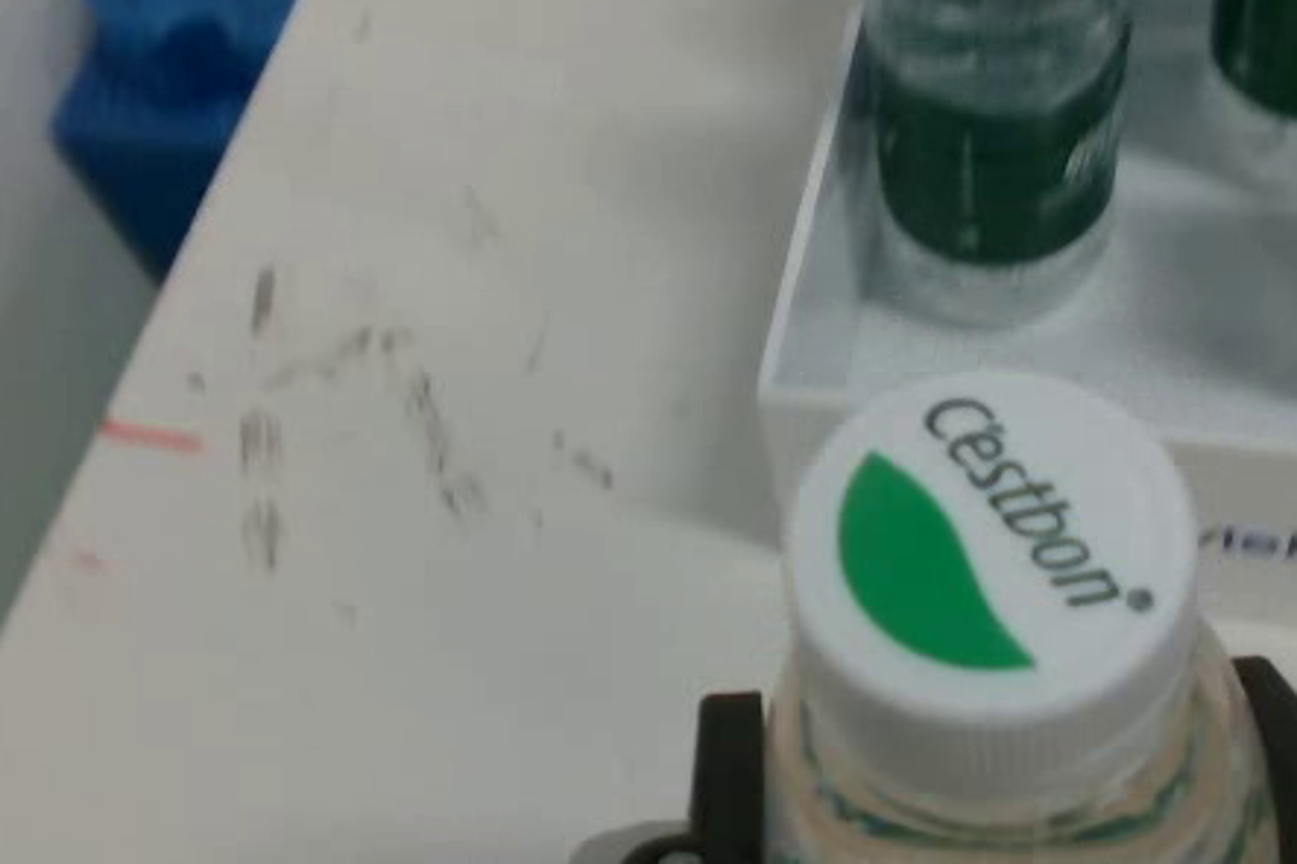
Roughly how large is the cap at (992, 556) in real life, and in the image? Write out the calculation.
Physical span ~ 3.7 cm
Edge pixels: (970, 376), (1023, 801)
Apparent span = sqrt((1023 - 970)**2 + (801 - 376)**2) = 428 px
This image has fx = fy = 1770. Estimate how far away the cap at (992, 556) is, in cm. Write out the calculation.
Distance from the camera = focal length * physical span / apparent span = 1770 * 3.7 / 428 = 15.3 cm
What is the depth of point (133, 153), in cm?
69.0
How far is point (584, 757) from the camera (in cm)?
44.0
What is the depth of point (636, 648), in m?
0.452
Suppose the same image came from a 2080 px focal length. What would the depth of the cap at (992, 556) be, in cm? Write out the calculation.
Distance from the camera = focal length * physical span / apparent span = 2080 * 3.7 / 428 = 18.0 cm
